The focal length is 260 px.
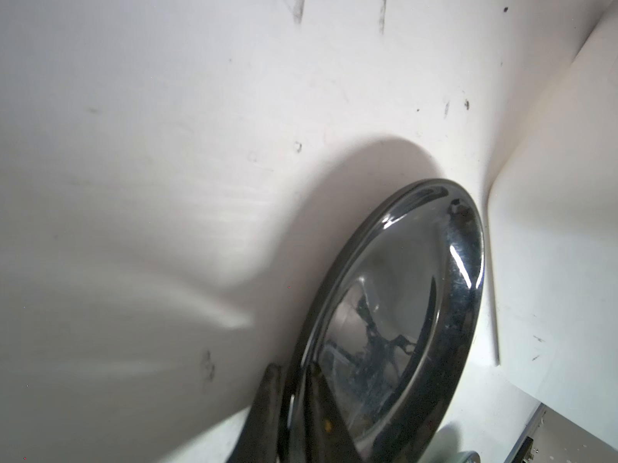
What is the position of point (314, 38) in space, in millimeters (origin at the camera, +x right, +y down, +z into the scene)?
(1, -54, 77)

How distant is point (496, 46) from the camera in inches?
6.11

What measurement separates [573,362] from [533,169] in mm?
145

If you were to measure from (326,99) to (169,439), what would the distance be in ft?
0.357

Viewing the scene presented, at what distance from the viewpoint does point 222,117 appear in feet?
0.211

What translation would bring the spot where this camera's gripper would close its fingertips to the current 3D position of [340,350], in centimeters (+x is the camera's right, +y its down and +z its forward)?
(2.0, -0.2, 1.7)

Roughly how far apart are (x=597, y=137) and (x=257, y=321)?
0.215 m

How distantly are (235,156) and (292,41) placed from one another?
35 millimetres

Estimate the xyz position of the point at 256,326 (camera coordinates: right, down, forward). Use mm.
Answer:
(-18, 30, 88)

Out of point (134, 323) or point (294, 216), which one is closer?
point (134, 323)

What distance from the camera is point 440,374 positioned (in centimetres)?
17.1

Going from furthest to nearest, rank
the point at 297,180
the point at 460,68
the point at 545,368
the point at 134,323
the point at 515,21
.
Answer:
the point at 545,368
the point at 515,21
the point at 460,68
the point at 297,180
the point at 134,323

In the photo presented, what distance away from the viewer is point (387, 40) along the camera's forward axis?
9.8 centimetres

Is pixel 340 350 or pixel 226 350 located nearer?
pixel 226 350

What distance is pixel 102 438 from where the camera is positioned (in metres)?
0.064

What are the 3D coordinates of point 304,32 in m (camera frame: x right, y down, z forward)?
(-0.002, -0.054, 0.075)

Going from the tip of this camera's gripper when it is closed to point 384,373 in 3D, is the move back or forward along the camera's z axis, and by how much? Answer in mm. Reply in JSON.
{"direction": "forward", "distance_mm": 47}

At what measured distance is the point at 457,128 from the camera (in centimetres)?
14.4

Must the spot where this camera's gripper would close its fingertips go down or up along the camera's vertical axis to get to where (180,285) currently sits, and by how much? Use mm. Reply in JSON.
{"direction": "up", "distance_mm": 35}

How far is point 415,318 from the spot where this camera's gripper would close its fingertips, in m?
0.085

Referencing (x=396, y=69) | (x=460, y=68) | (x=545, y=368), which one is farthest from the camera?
(x=545, y=368)

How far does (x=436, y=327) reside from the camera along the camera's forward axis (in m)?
0.166

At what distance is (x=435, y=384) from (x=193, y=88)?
7.68 inches

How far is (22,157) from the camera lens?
4.4 centimetres

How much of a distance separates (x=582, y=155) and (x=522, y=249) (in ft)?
0.193

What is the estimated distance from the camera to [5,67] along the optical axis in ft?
0.132

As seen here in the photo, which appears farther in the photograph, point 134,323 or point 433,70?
point 433,70
